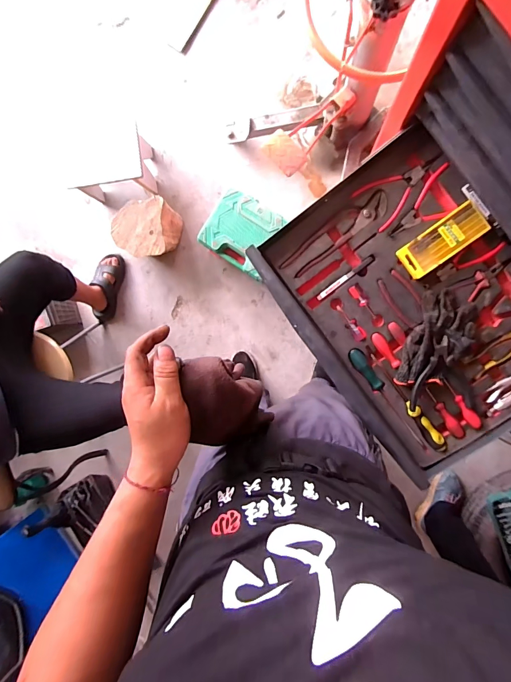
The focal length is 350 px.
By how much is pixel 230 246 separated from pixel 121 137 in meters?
0.78

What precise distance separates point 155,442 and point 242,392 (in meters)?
0.11

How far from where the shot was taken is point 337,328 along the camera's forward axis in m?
0.71

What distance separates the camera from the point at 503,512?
115.2cm

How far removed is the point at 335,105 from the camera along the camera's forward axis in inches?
39.97

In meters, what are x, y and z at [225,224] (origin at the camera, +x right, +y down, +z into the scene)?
(-0.103, -0.405, 1.205)

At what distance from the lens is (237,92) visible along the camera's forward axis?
1.34 metres

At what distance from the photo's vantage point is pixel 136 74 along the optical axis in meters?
1.39

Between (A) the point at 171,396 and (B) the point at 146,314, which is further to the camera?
(B) the point at 146,314

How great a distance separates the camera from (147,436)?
0.34 meters

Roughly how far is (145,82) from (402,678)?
1.79m

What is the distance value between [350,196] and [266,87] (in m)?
0.94

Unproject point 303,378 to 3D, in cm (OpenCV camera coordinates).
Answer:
(20.1, 15.6, 144.1)

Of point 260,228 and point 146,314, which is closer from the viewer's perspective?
point 260,228

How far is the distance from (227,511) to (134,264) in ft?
4.21

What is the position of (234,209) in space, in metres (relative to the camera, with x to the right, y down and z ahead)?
(-0.074, -0.453, 1.195)

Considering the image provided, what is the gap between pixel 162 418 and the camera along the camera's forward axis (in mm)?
338

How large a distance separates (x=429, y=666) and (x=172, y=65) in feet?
5.88

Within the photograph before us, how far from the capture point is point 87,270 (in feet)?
4.88

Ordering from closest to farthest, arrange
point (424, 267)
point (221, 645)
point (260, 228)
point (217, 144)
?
1. point (221, 645)
2. point (424, 267)
3. point (260, 228)
4. point (217, 144)

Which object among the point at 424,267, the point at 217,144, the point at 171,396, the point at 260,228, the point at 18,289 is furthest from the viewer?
the point at 217,144

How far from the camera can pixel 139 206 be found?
1252 mm

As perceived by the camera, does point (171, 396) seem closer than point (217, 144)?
Yes
